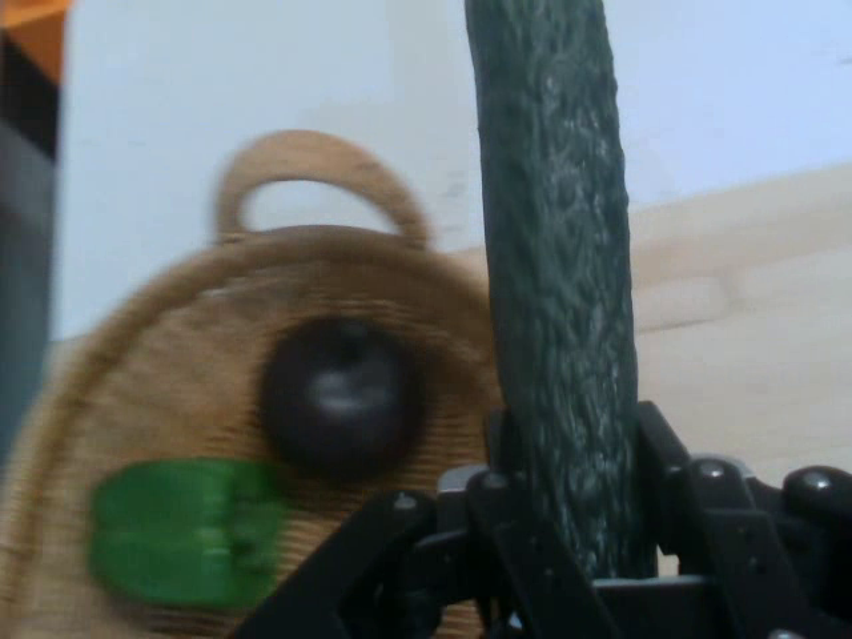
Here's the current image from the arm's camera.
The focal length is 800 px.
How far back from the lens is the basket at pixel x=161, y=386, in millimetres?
About 383mm.
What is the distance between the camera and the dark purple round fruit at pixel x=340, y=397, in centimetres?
The camera is 34.8cm from the dark purple round fruit at pixel x=340, y=397.
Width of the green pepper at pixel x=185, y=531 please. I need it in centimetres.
My estimate is 8.3cm.
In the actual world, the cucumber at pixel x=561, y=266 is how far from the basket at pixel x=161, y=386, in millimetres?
Roughly 274mm.
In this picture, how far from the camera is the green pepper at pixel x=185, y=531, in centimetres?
34.4cm from the camera.
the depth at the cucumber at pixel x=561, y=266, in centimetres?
That's 15.8cm.
